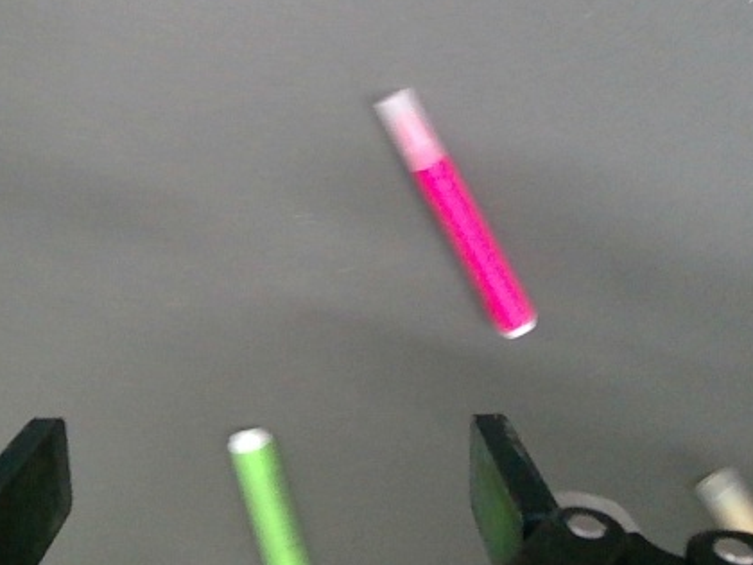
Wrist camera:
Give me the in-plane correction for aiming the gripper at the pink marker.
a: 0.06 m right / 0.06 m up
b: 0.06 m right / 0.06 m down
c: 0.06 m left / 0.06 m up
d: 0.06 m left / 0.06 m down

a: 0.06 m right / 0.06 m up

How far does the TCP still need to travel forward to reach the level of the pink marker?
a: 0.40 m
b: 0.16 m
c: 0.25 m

b: 0.16 m

